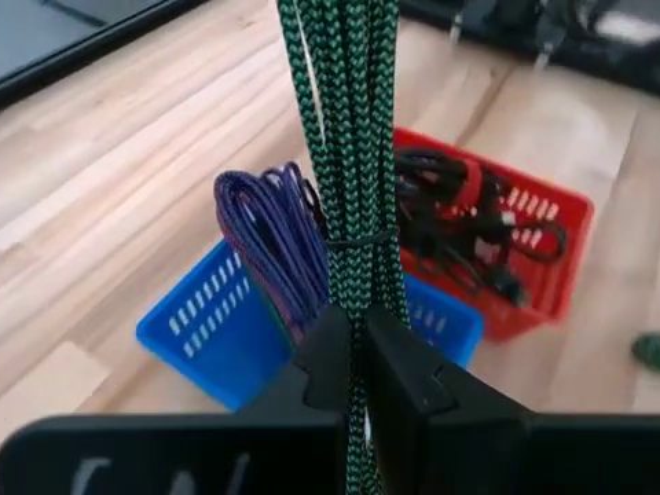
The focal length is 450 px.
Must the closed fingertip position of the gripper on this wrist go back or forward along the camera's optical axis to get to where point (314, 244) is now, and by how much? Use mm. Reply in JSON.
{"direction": "forward", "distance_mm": 134}

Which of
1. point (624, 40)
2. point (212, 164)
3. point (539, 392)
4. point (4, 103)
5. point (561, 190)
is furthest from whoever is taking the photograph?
point (624, 40)

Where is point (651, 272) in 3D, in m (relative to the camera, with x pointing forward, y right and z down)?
(0.344, 0.245, 0.019)

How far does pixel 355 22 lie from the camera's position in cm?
9.5

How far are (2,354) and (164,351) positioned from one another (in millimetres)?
135

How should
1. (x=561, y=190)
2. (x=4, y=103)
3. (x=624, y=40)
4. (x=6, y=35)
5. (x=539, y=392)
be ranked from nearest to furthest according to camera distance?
(x=539, y=392) < (x=561, y=190) < (x=4, y=103) < (x=624, y=40) < (x=6, y=35)

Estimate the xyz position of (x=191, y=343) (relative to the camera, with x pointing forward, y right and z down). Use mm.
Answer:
(263, -83, 57)

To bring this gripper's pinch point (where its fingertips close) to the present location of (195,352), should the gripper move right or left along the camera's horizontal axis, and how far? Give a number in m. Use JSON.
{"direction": "left", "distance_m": 0.089}

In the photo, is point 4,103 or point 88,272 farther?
point 4,103

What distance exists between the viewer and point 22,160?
0.380 meters

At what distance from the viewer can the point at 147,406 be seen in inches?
10.15

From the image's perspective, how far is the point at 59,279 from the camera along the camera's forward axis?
1.008 feet

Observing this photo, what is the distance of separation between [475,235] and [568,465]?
26.8cm

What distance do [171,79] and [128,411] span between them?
1.152 ft

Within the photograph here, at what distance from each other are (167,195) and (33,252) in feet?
0.347

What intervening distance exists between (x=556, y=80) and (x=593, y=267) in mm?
269

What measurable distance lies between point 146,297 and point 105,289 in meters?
0.031

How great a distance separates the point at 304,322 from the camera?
0.236 m

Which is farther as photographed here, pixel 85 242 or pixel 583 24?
pixel 583 24

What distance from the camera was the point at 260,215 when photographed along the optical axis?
239mm

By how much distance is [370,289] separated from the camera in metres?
0.110

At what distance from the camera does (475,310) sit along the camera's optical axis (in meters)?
0.242

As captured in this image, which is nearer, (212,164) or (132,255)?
(132,255)

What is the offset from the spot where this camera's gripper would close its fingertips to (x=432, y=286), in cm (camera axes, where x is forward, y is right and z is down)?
(15.2, 5.3, 0.3)

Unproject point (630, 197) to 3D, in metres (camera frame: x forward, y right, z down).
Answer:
(0.395, 0.263, -0.044)

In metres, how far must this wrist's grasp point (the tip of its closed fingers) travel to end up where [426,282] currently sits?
0.161

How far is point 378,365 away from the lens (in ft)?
0.268
